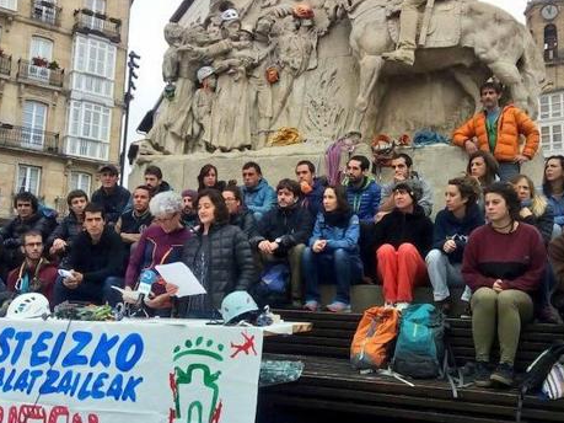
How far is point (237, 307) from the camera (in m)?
4.414
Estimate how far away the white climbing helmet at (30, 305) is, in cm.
459.0
